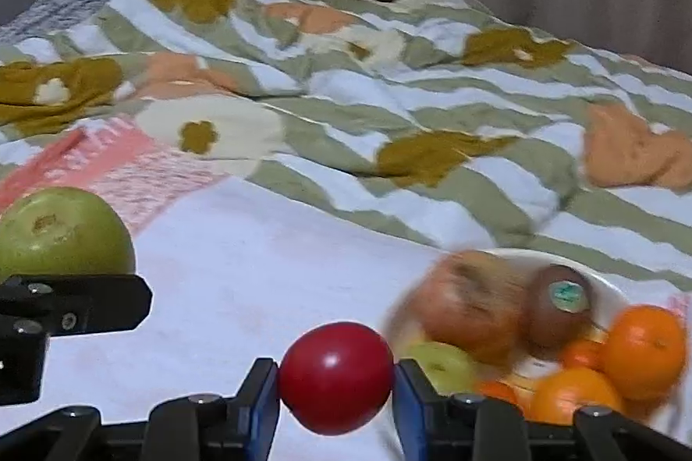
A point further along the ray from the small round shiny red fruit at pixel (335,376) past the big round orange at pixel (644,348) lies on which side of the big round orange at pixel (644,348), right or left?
right
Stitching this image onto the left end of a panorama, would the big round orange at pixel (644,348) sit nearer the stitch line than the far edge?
yes
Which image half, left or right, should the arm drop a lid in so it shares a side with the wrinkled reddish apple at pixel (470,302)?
right
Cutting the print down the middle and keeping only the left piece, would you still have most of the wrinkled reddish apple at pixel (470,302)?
no
